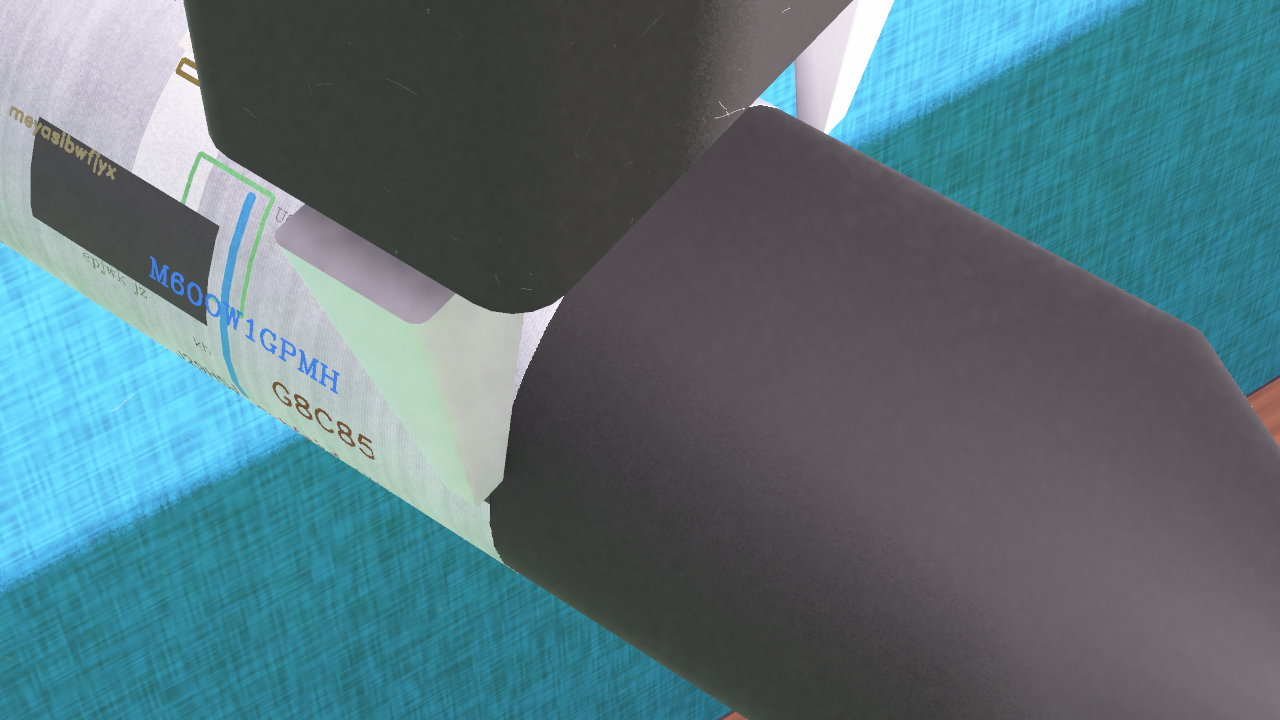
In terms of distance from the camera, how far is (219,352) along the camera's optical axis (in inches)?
15.18

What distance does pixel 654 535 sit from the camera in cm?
34.3

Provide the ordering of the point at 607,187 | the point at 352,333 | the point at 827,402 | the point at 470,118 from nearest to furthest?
1. the point at 470,118
2. the point at 607,187
3. the point at 352,333
4. the point at 827,402

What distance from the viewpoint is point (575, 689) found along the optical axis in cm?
123.8

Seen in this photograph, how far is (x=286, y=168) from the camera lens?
0.281m

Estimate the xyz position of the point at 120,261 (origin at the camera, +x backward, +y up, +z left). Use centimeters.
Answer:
(-38.7, 1.6, 8.6)

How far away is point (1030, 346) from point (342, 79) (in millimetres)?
119

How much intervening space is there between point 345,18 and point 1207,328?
4.010 ft

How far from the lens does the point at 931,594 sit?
1.060 feet

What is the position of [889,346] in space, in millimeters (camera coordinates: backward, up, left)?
(-333, 2, -36)

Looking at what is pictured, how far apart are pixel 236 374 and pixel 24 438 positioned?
0.503 metres

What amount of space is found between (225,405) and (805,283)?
24.03 inches

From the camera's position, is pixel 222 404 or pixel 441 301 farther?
pixel 222 404

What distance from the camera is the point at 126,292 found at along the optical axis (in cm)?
39.3

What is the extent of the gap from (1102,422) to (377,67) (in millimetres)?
124

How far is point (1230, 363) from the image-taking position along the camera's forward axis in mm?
1467

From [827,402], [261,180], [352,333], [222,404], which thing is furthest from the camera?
[222,404]

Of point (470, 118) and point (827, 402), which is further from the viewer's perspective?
point (827, 402)

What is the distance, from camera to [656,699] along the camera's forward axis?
1.300 meters

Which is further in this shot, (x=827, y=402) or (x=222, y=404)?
(x=222, y=404)

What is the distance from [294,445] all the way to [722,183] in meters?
0.633

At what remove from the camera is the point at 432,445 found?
13.07 inches

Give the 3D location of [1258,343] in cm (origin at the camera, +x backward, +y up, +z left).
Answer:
(-147.3, 1.0, -39.1)
